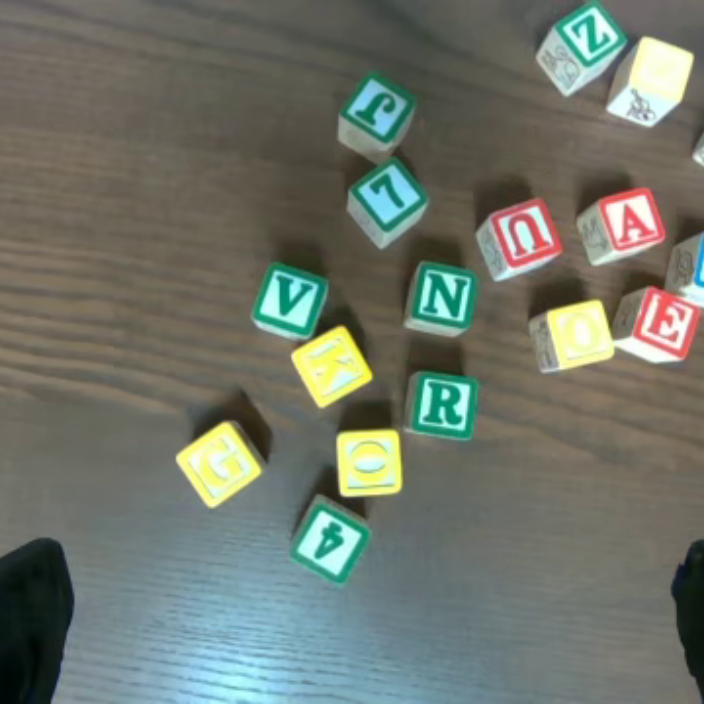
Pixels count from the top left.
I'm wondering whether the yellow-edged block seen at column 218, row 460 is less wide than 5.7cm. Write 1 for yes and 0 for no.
1
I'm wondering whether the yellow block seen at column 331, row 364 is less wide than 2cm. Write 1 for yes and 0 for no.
0
